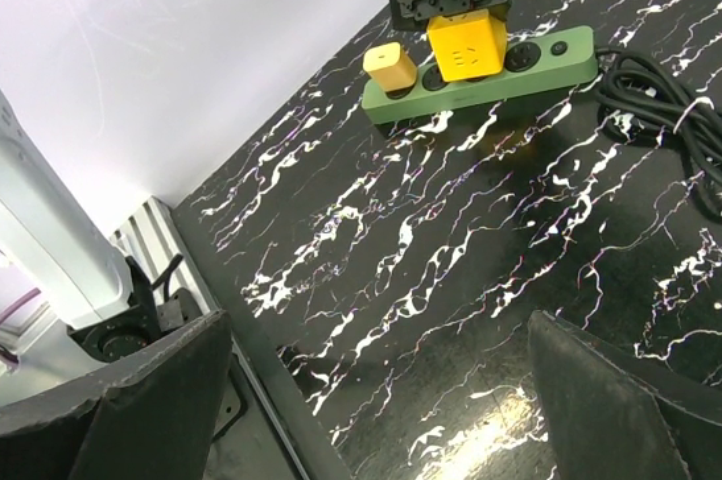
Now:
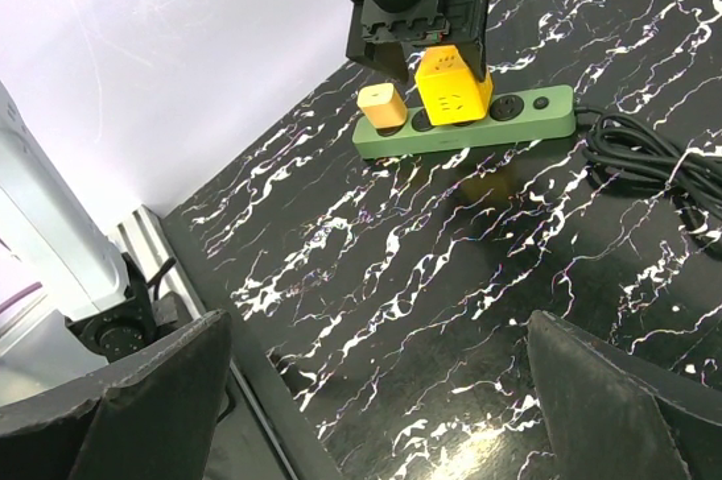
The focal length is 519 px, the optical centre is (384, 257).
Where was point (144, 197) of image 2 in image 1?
[152, 188]
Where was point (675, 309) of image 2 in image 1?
[717, 306]
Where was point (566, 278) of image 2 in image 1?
[594, 272]
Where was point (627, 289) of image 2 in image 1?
[662, 283]
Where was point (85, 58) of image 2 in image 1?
[80, 48]
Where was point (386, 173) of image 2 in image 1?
[397, 157]
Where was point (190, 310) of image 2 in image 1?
[201, 307]
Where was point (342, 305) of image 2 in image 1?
[354, 301]
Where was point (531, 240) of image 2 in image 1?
[554, 229]
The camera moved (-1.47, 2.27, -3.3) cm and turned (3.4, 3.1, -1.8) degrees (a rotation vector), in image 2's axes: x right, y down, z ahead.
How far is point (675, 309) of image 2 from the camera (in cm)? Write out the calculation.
Match in image 1: (717, 306)
Lens distortion: small
Without the rotation = (717, 306) rotated by (-3.4, -3.1, 1.8) degrees = (679, 345)
Parallax in y = 345 - 309 = 36 px
Pixels from centre = 345 - 257 = 88 px
Depth = (focal length · move down - pixels from centre · move ahead) / parallax = (519 · 2.27 - 88 · (-3.3)) / 36 = (1178.13 - (-290.4)) / 36 = 1468.53 / 36 = 40.8 cm
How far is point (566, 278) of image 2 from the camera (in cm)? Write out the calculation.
Match in image 1: (594, 272)
Lens distortion: small
Without the rotation = (594, 272) rotated by (-3.4, -3.1, 1.8) degrees = (562, 308)
Parallax in y = 308 - 278 = 30 px
Pixels from centre = 308 - 257 = 51 px
Depth = (focal length · move down - pixels from centre · move ahead) / parallax = (519 · 2.27 - 51 · (-3.3)) / 30 = (1178.13 - (-168.3)) / 30 = 1346.43 / 30 = 44.9 cm
